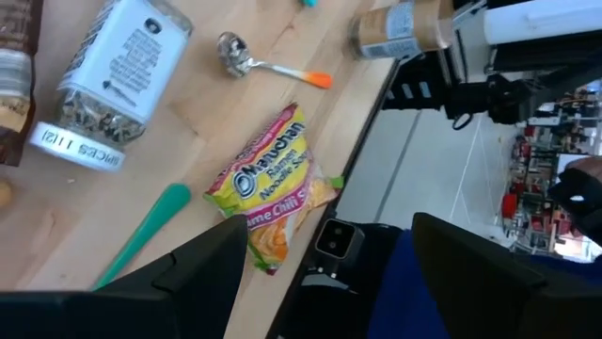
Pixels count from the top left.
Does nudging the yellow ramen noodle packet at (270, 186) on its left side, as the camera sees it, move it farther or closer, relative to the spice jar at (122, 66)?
Farther.
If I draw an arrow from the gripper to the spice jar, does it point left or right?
Left.
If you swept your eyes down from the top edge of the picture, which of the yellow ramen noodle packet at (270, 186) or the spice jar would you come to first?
The spice jar.
